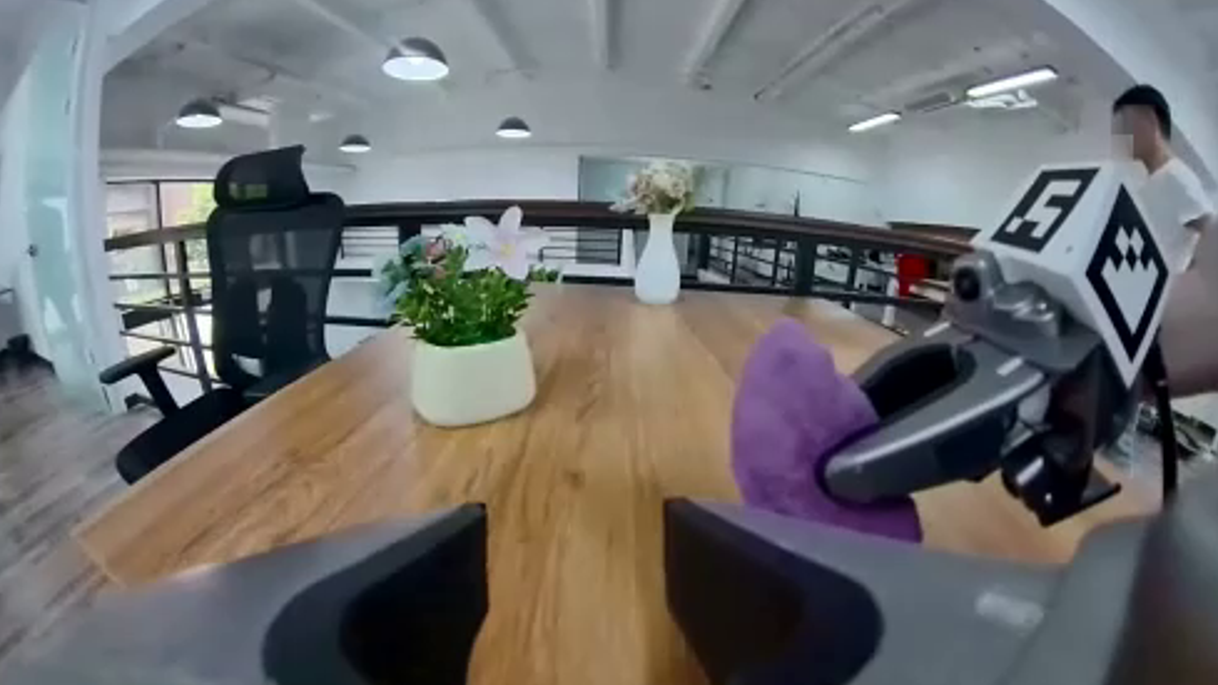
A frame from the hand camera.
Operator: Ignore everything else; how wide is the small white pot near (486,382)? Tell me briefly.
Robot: Edge to edge, the small white pot near (486,382) spans 7.3 centimetres.
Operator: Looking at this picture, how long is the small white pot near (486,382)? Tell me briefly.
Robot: Judging from the image, the small white pot near (486,382) is about 12.0 centimetres long.
